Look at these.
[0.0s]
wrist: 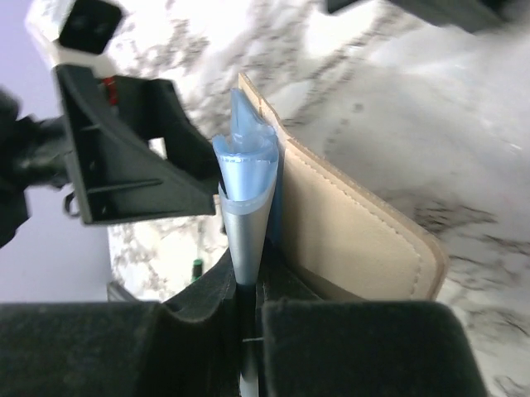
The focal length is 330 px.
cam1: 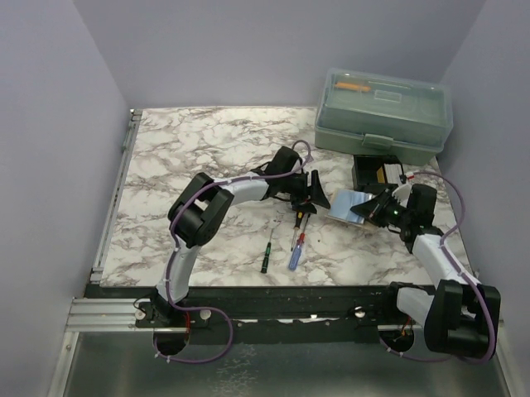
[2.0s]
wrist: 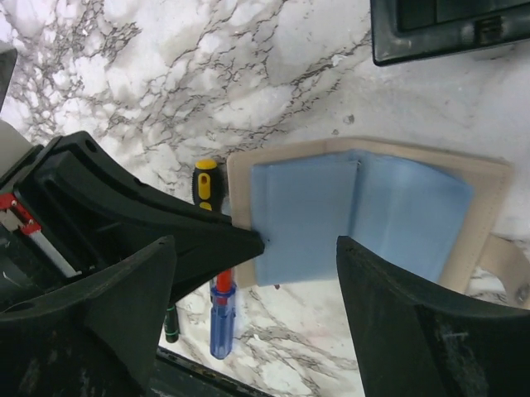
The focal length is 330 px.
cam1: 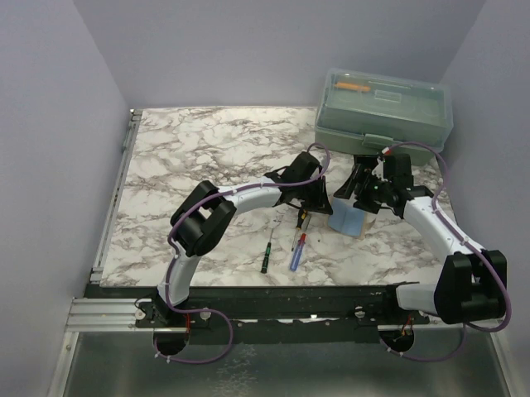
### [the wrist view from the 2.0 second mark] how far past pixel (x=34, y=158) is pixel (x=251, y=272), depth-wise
6.0 cm

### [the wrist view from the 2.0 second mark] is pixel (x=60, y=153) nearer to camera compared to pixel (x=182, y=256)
Yes

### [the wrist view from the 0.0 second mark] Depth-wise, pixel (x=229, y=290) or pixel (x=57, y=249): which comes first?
Pixel (x=229, y=290)

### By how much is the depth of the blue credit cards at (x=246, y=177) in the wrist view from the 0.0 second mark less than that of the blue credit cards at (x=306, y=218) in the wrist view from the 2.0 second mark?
9.8 cm

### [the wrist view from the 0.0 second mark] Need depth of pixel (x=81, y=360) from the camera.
3.0 cm

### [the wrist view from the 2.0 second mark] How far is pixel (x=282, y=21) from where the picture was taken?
21.2 cm

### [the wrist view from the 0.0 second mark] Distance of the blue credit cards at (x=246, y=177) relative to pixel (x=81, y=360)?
7.5 cm

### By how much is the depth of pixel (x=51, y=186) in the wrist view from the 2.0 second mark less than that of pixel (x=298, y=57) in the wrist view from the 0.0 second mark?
10.4 cm

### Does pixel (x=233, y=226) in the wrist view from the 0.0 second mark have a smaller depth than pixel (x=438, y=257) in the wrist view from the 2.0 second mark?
Yes

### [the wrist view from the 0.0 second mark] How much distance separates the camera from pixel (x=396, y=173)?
19.0 cm

